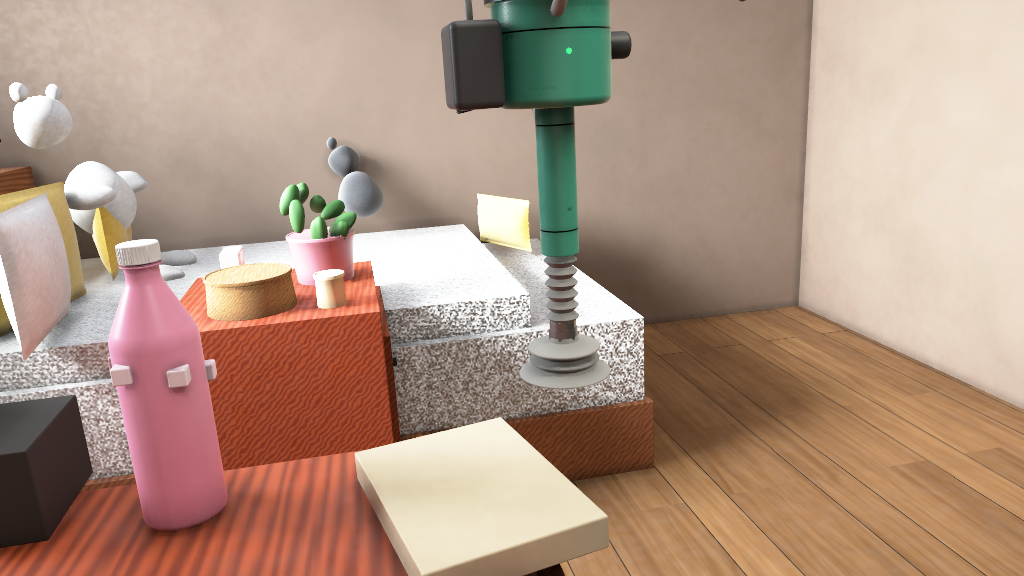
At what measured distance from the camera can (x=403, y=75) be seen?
3095mm

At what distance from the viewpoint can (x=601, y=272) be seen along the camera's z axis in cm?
350.2

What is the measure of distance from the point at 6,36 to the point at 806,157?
11.093 feet

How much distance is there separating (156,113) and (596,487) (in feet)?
7.20

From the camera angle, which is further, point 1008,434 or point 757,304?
point 757,304

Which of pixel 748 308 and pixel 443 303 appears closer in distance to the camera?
pixel 443 303

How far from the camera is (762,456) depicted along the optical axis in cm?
232.4

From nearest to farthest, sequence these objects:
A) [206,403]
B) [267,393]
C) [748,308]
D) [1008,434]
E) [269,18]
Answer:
[206,403] < [267,393] < [1008,434] < [269,18] < [748,308]

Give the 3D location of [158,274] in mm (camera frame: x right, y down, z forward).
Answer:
(-306, -12, 650)

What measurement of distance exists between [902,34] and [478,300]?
2.05m

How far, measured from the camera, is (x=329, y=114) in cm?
307.0

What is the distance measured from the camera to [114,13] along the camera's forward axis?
281.6 centimetres

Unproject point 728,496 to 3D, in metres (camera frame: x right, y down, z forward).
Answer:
(0.611, 0.588, 2.115)

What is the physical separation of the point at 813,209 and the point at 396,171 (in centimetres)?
196.8

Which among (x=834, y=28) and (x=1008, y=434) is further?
(x=834, y=28)

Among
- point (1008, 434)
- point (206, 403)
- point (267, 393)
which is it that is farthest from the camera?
point (1008, 434)

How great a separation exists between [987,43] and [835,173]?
0.92 metres

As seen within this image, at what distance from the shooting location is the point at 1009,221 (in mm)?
2508

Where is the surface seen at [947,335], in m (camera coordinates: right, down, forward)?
(1.644, 0.179, 2.831)

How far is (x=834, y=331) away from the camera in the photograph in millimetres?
3382

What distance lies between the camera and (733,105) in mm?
3441

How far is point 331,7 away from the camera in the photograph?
2.97m

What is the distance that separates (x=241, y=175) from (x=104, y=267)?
623 millimetres
